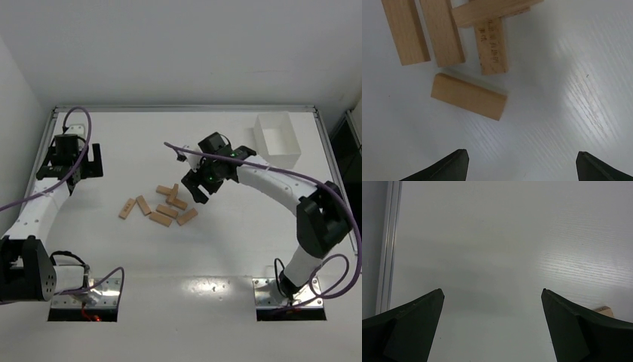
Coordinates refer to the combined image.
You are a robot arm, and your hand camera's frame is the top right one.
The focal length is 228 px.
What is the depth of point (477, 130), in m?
0.256
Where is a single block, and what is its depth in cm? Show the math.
Pixel: (469, 95)
Edges: (433, 83), (504, 108)
Size in pixels = √((504 - 433)² + (108 - 83)²) = 75 px
Actual size ≈ 7.6 cm
Distance = focal length · actual size / size in pixels = 228 · 7.6 / 75 = 23.1 cm
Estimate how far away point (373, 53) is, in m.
0.234
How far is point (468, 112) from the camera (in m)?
0.250
